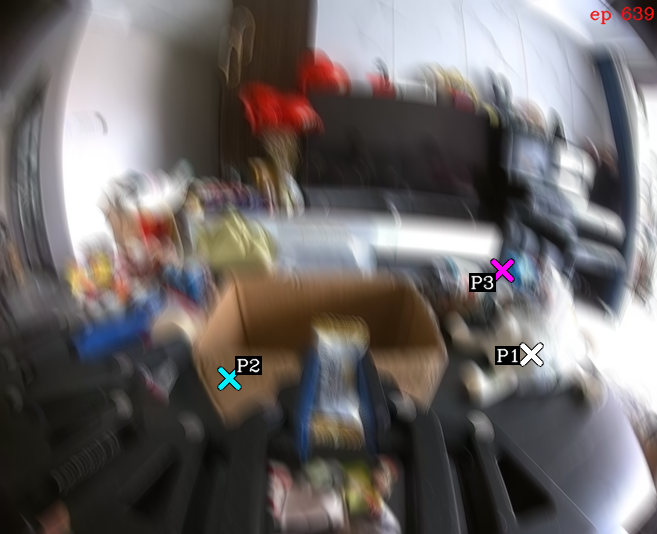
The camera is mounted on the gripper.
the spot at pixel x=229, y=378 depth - 0.7 feet
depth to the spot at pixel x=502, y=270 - 4.8 feet
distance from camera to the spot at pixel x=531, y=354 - 0.9 feet
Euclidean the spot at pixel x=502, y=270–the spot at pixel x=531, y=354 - 4.8 feet
